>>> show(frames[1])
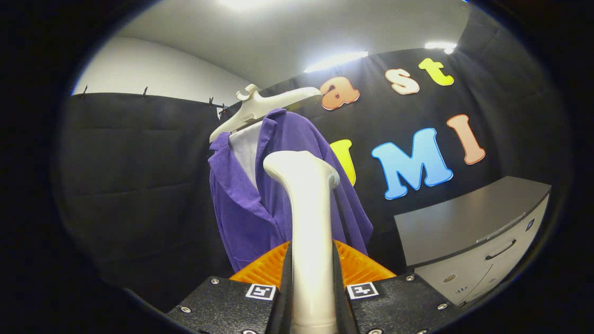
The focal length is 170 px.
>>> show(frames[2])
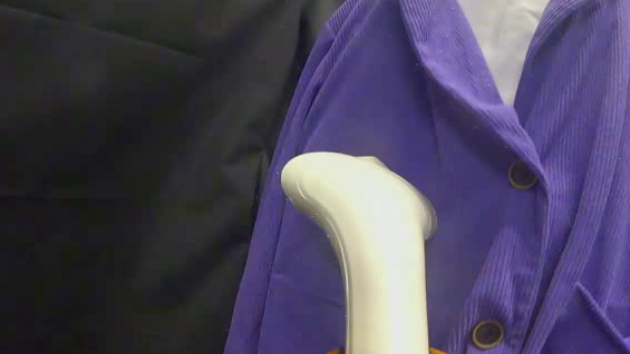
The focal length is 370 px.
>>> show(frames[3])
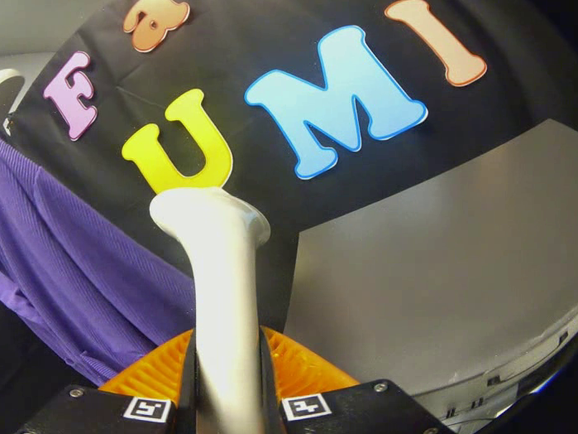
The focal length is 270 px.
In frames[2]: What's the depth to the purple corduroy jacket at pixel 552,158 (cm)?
19.8 cm
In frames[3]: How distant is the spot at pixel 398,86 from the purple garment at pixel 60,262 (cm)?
70.6 cm
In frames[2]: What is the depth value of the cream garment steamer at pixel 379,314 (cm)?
12.0 cm
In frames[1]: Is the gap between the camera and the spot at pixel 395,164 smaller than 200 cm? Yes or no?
yes
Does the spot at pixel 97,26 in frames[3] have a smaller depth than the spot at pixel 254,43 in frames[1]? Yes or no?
yes
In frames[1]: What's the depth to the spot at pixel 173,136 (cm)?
87.2 cm
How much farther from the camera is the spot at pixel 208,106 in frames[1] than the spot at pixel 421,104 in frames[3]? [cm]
70.8 cm
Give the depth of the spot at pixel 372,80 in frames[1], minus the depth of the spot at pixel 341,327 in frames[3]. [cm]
57.7 cm
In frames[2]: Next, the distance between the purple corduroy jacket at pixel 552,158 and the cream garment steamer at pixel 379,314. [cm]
16.7 cm
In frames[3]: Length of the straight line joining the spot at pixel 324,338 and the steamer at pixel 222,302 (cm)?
18.6 cm
